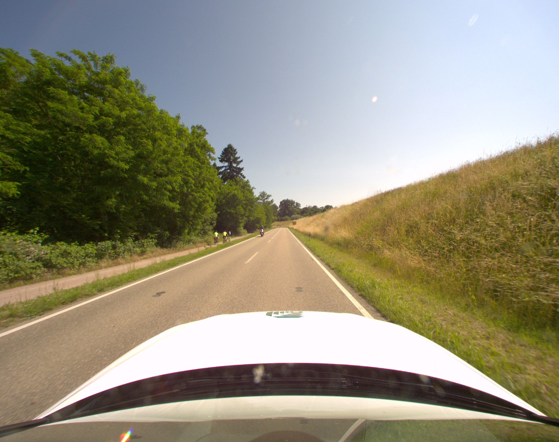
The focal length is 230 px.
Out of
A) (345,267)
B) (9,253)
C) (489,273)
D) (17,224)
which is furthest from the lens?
(17,224)

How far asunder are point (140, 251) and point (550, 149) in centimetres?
2085

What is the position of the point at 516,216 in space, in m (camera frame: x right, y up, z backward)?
(5.58, 0.10, -5.31)

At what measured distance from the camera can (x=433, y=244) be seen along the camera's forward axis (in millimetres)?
7165

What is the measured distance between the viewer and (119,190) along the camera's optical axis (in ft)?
44.9

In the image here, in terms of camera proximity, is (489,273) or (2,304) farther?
(2,304)

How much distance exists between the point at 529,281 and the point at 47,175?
19.3 metres

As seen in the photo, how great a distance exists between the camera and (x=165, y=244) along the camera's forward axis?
20.2 meters

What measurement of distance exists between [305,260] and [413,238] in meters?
4.23

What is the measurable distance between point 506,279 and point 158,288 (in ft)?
23.4

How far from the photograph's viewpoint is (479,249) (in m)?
5.18

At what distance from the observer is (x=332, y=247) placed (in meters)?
14.1

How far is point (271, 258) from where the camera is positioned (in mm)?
10615

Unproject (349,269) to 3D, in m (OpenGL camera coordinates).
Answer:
(2.18, -1.50, -7.02)

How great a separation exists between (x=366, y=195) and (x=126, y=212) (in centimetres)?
2243

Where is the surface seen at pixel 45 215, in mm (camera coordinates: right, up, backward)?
(-12033, 275, -11785)

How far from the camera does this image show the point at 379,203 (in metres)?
19.0

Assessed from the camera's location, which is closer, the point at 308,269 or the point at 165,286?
the point at 165,286

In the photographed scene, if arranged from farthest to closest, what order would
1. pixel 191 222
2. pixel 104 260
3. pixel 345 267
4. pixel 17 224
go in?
pixel 191 222 → pixel 17 224 → pixel 104 260 → pixel 345 267

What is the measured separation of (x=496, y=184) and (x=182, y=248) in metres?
21.9

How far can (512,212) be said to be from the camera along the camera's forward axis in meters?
5.65

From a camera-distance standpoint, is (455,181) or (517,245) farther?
(455,181)

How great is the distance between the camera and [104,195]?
13.8 meters
